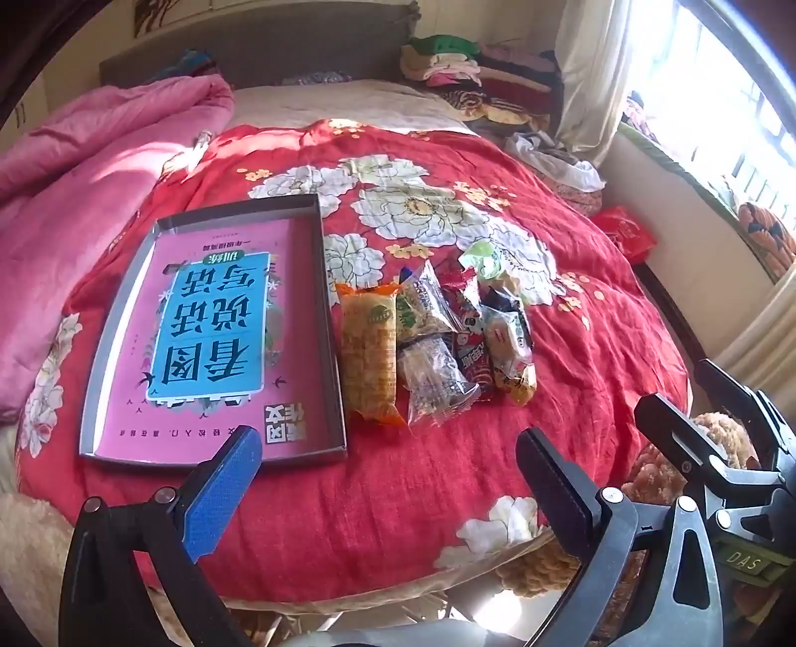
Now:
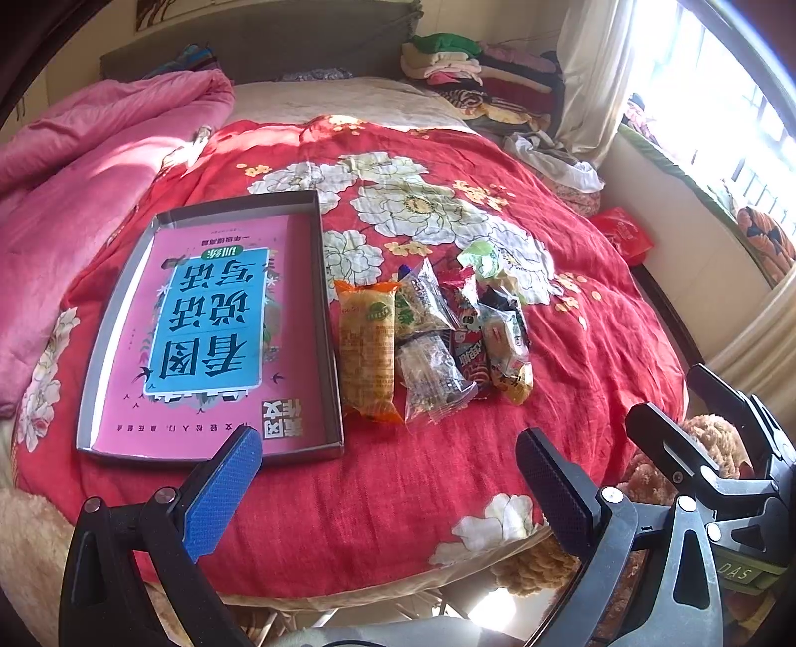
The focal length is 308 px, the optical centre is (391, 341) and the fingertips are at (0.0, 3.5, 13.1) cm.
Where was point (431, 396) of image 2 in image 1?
[434, 399]
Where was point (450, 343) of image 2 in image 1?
[452, 345]
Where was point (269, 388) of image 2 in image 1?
[271, 393]
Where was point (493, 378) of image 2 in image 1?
[496, 380]
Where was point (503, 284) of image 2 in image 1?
[505, 285]
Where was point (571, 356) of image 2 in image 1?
[575, 357]
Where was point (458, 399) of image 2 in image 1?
[461, 402]
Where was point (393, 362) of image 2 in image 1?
[395, 365]
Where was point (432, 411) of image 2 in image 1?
[435, 413]
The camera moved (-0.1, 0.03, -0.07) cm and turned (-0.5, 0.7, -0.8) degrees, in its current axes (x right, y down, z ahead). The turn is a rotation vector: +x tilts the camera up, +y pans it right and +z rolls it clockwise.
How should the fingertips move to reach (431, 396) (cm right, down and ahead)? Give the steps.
Same point in image 1: (434, 399)
Lens distortion: small
With the camera's turn undone = (434, 399) rotated by (0.5, -0.7, 0.8) degrees = (429, 397)
Disparity in x = 429 - 431 = -2 px, too small to triangulate
Estimated depth ≈ 20.4 cm
Right of the camera = (x - centre x) × depth / focal length = (431 - 391) × 20.4 / 308 = 2.6 cm
Down from the camera = (y - centre y) × depth / focal length = (396 - 341) × 20.4 / 308 = 3.6 cm
From the fingertips = (right, down, depth) - fingertips = (2.6, 3.6, 20.4) - (0.0, 3.5, 13.1) = (2.6, 0.1, 7.3) cm
Would the fingertips close on that exact spot? no
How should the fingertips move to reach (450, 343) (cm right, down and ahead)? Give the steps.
Same point in image 1: (452, 345)
Lens distortion: small
With the camera's turn undone = (452, 345) rotated by (0.5, -0.7, 0.8) degrees = (448, 343)
Disparity in x = 448 - 450 = -2 px, too small to triangulate
Estimated depth ≈ 25.0 cm
Right of the camera = (x - centre x) × depth / focal length = (450 - 391) × 25.0 / 308 = 4.8 cm
Down from the camera = (y - centre y) × depth / focal length = (343 - 341) × 25.0 / 308 = 0.2 cm
From the fingertips = (right, down, depth) - fingertips = (4.8, 0.2, 25.0) - (0.0, 3.5, 13.1) = (4.8, -3.3, 11.9) cm
Would the fingertips close on that exact spot? no
